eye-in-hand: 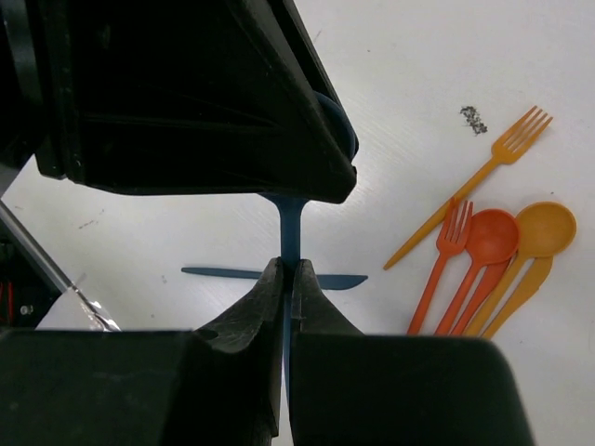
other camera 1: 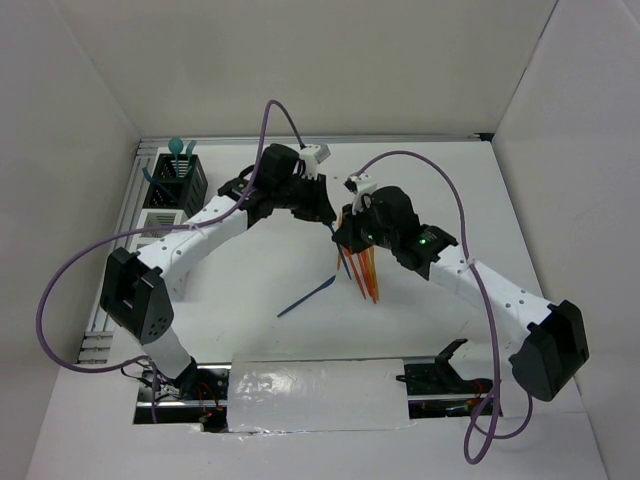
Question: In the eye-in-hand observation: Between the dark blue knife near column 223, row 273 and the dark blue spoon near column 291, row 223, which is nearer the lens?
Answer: the dark blue spoon

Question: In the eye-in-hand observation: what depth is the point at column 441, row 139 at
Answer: approximately 319 mm

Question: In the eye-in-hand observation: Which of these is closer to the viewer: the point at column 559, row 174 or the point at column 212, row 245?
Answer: the point at column 559, row 174

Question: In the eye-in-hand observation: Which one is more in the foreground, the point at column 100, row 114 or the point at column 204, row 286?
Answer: the point at column 100, row 114

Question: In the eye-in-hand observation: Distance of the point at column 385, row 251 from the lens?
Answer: approximately 321 mm

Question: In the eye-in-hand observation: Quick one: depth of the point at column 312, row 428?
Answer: approximately 28 mm

